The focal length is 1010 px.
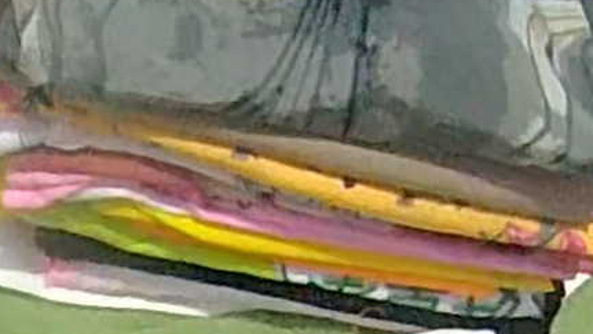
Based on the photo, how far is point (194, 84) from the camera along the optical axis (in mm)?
394

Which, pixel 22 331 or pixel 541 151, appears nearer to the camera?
pixel 541 151

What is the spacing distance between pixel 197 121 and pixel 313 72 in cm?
5.1

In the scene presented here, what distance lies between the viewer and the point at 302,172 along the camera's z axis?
0.426m

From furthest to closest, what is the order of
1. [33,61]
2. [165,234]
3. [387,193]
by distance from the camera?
1. [165,234]
2. [387,193]
3. [33,61]

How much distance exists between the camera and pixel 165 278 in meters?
0.508

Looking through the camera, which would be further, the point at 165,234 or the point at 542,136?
the point at 165,234

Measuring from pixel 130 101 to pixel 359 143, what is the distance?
94 millimetres

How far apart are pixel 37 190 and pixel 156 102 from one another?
0.088m

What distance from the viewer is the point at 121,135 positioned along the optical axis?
1.389 ft

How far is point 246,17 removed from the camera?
1.311 feet

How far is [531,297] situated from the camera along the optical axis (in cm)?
49.6

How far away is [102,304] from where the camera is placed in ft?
1.711

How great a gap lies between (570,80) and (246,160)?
0.132 m

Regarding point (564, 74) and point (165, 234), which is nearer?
point (564, 74)

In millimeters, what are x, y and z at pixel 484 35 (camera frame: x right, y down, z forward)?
(74, -52, 405)

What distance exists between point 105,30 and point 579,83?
18.8 centimetres

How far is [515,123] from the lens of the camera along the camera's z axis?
0.394 metres

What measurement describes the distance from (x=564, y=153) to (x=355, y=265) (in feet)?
0.394

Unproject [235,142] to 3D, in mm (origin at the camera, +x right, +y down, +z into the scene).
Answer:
(-25, -10, 414)

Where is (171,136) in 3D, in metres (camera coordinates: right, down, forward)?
(-0.052, -0.013, 0.416)

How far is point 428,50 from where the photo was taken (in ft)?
1.301

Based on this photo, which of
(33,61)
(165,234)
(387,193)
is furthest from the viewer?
(165,234)
